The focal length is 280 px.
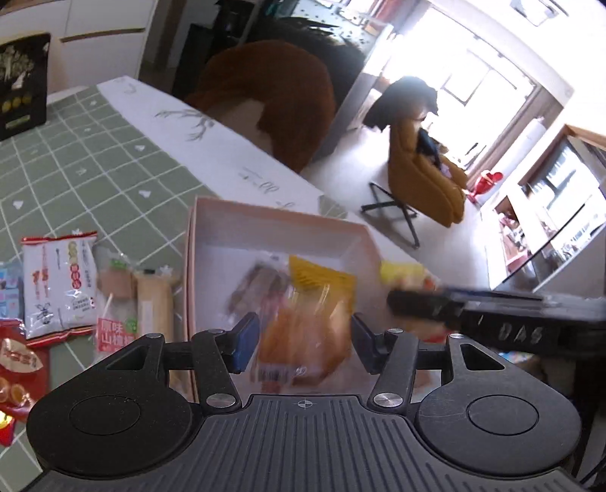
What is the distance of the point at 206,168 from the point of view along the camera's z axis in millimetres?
371

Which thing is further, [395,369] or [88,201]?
[88,201]

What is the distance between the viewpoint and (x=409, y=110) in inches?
64.03

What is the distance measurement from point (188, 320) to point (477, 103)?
4821 millimetres

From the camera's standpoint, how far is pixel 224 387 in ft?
0.210

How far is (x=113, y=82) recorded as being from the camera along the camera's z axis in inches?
15.74

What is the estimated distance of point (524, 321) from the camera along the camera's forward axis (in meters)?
0.100

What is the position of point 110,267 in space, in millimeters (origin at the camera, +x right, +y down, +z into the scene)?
(-172, 15, 210)

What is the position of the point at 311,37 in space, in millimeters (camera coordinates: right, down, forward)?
(59, -1456, 1547)

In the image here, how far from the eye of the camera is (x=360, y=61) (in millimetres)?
1516

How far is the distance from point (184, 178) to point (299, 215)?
172 mm

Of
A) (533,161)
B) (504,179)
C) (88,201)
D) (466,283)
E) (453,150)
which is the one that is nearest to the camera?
(88,201)

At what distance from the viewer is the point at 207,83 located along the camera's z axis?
870 mm

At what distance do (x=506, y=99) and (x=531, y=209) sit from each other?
2.018m

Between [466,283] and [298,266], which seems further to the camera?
[466,283]

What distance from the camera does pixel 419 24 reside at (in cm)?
299.2

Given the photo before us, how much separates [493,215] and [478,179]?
84.0cm
